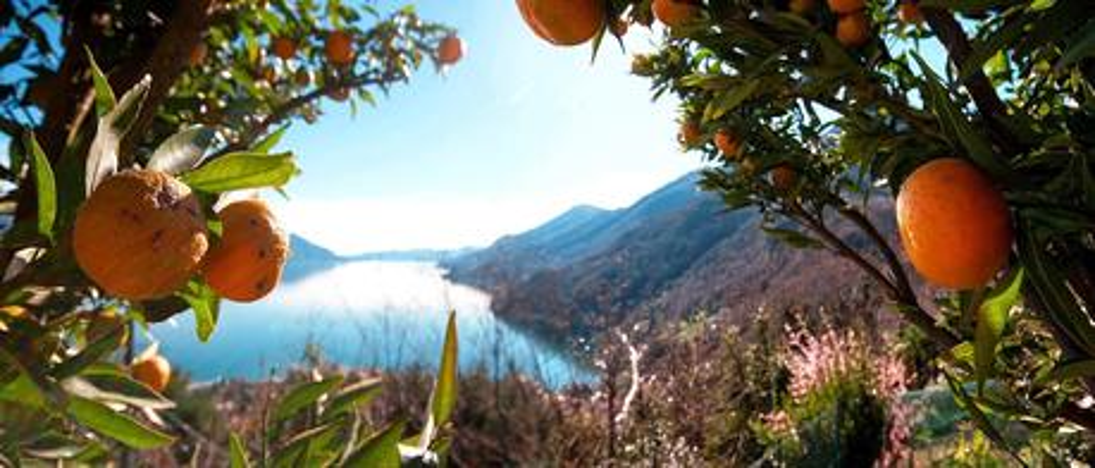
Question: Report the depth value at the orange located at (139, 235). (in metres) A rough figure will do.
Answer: ~0.57 m

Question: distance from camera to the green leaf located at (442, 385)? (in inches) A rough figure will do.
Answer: ~23 in

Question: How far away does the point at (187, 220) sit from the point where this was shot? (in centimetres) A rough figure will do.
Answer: ~58 cm

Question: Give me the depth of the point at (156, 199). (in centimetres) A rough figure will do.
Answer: ~57 cm

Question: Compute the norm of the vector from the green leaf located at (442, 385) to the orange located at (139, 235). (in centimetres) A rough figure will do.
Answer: ~19 cm

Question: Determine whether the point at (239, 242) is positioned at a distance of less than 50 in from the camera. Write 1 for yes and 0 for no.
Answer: 1

